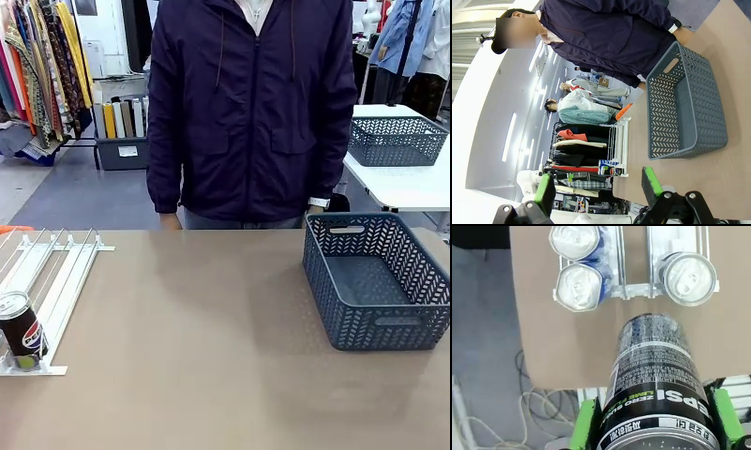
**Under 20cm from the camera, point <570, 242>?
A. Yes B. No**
B

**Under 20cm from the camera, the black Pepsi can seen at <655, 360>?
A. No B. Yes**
B

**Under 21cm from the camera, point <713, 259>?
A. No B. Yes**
A

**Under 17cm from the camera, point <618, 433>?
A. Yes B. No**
A

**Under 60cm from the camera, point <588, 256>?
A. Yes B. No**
A

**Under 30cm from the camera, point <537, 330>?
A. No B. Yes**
A

